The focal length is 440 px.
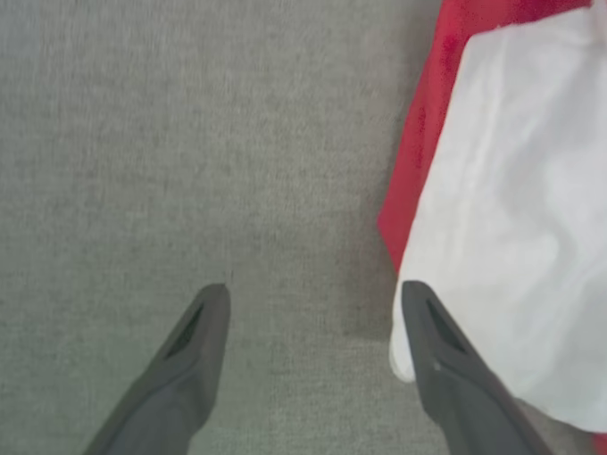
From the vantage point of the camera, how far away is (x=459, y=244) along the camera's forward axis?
14.2cm

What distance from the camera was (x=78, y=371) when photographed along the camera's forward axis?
0.155m

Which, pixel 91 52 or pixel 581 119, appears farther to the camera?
pixel 91 52

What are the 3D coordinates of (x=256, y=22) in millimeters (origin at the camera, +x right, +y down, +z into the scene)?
(-20, -89, 190)

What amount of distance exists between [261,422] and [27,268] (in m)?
0.100

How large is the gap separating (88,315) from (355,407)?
0.338 ft

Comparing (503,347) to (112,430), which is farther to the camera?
(503,347)

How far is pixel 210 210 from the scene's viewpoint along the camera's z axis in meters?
0.170

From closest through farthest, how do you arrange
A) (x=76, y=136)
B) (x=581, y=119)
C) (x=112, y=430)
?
(x=112, y=430)
(x=581, y=119)
(x=76, y=136)

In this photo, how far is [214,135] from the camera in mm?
176

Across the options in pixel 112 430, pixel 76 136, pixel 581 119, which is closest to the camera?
pixel 112 430

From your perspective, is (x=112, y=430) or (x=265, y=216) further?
(x=265, y=216)

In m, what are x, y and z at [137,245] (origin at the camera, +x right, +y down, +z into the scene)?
(-0.061, 0.007, 0.164)

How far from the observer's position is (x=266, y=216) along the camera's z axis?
17.2 centimetres

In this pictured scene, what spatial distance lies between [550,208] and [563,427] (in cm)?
10.6

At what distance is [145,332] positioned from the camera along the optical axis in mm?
159

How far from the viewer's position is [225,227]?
0.170 m

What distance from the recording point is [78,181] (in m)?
0.166

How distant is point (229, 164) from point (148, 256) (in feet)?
0.152

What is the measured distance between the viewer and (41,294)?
157 mm

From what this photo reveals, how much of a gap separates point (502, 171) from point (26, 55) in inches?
7.25

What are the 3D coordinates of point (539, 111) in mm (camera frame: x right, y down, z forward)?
(79, -39, 143)

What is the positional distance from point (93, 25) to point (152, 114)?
47 millimetres
